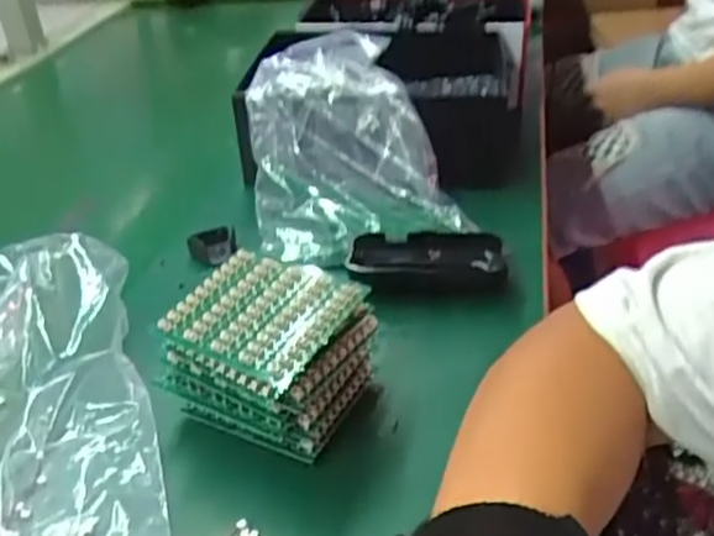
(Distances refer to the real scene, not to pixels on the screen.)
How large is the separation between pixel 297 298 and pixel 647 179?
834 millimetres

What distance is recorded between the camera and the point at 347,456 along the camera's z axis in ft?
1.366

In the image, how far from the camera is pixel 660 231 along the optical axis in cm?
114.9

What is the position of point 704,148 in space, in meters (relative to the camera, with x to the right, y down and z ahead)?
(0.489, -0.168, 1.063)

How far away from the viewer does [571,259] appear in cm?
114.6

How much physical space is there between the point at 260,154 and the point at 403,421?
0.286 m

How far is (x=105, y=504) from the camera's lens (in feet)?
1.279

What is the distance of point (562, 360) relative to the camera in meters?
0.342

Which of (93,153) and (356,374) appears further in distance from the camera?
(93,153)

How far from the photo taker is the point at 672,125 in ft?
3.608

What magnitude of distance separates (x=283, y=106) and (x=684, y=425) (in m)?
0.418

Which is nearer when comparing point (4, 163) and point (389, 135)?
point (389, 135)

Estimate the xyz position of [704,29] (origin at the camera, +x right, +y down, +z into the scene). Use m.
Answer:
(0.543, -0.374, 1.182)

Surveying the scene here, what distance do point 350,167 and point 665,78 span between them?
0.799 meters

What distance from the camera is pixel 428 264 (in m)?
0.545

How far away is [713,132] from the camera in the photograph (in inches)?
42.19

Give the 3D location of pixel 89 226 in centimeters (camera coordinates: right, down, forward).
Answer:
(-41.1, -6.4, 116.1)

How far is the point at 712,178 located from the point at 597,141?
6.61 inches

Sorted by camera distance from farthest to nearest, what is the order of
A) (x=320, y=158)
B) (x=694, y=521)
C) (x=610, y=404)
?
(x=694, y=521) > (x=320, y=158) > (x=610, y=404)

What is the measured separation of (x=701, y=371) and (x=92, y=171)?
949mm

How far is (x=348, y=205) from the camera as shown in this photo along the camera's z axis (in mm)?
591

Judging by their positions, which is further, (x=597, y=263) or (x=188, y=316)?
(x=597, y=263)

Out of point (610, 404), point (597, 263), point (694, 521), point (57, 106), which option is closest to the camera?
point (610, 404)
